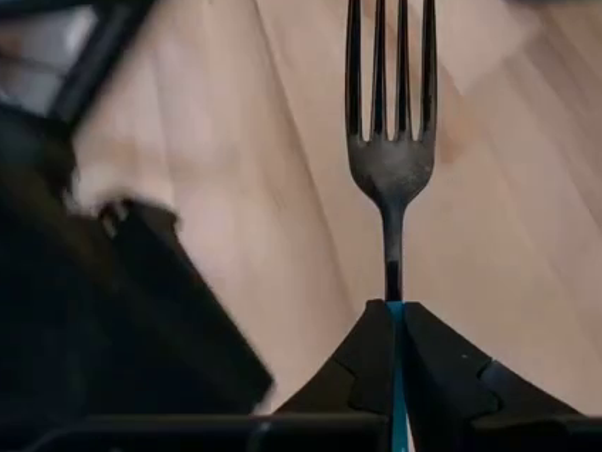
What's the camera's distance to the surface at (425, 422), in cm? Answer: 8.1
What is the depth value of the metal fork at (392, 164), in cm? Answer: 10.9
